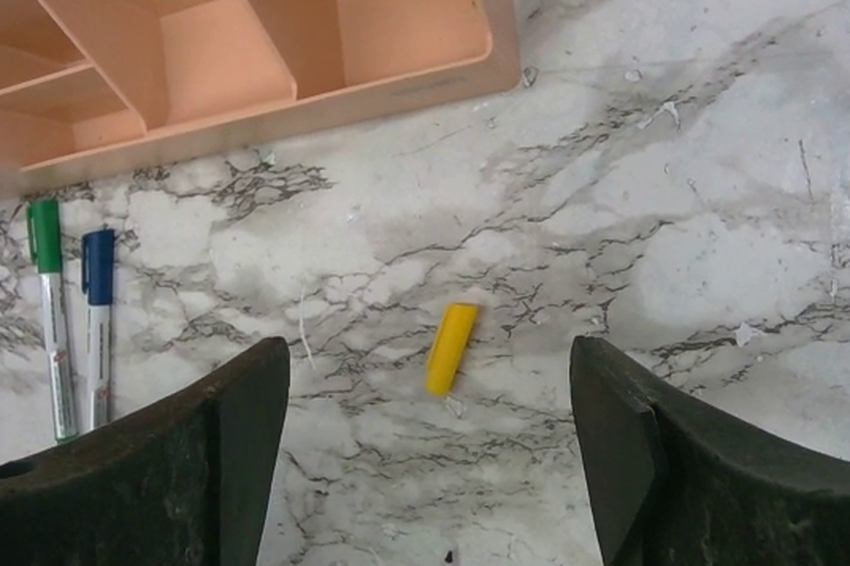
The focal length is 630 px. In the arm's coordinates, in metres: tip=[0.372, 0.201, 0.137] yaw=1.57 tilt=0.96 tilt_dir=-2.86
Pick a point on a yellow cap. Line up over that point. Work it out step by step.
Yellow cap: at (460, 316)
Where the gripper would land: (541, 322)
Gap right in the image ≈ -0.033 m
Gap up in the image ≈ 0.003 m
Image right, in the arm's axes = (cos(yaw), sin(yaw)) = (cos(1.57), sin(1.57)) = (0.001, 1.000)
Image up, in the arm's axes = (-sin(yaw), cos(yaw)) = (-1.000, 0.001)
Move = gap right × image right + gap up × image up = -0.033 × (0.001, 1.000) + 0.003 × (-1.000, 0.001) = (-0.003, -0.033) m
Goal = tip + move = (0.372, 0.201) + (-0.003, -0.033) = (0.369, 0.168) m
Length of the move = √((-0.003)² + (-0.033)²) = 0.033 m
Lined up before moving (within 0.02 m)? 0.033 ≥ 0.02, so no
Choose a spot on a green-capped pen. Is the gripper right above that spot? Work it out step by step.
Green-capped pen: at (45, 213)
Where the gripper would land: (541, 322)
Gap right in the image ≈ -0.277 m
Gap up in the image ≈ 0.058 m
Image right, in the arm's axes = (cos(yaw), sin(yaw)) = (cos(1.57), sin(1.57)) = (0.001, 1.000)
Image up, in the arm's axes = (-sin(yaw), cos(yaw)) = (-1.000, 0.001)
Move = gap right × image right + gap up × image up = -0.277 × (0.001, 1.000) + 0.058 × (-1.000, 0.001) = (-0.058, -0.277) m
Goal = tip + move = (0.372, 0.201) + (-0.058, -0.277) = (0.314, -0.076) m
Length of the move = √((-0.058)² + (-0.277)²) = 0.283 m
Lined up (within 0.02 m)? 0.283 ≥ 0.02, so no
